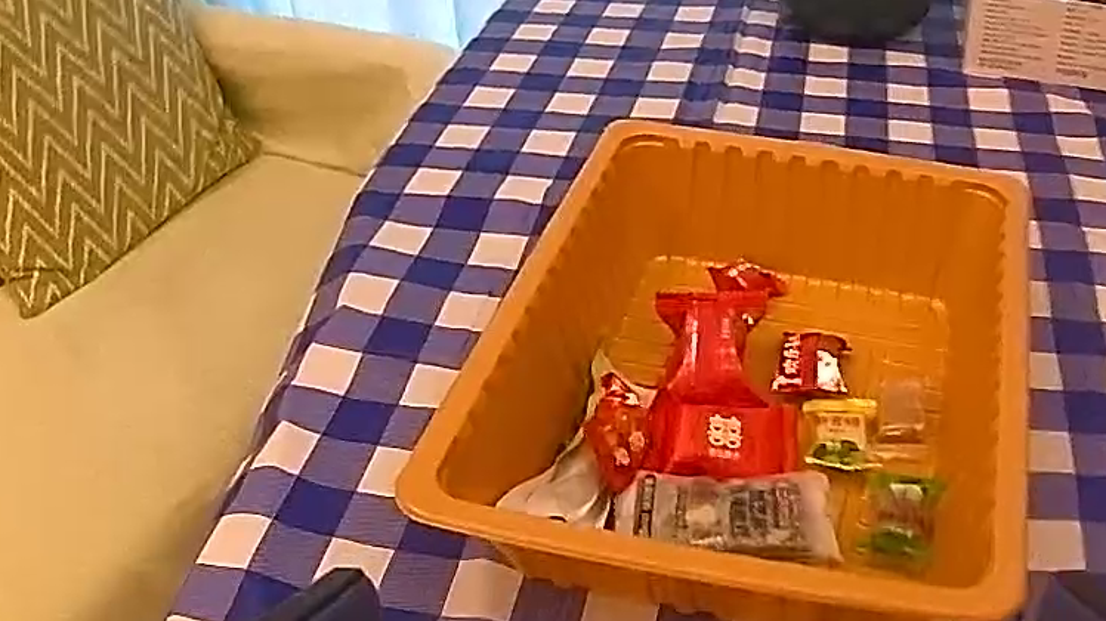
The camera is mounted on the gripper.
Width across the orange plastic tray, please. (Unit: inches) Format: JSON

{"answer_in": 8.4}

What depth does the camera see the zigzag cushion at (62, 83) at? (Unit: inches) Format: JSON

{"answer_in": 41.6}

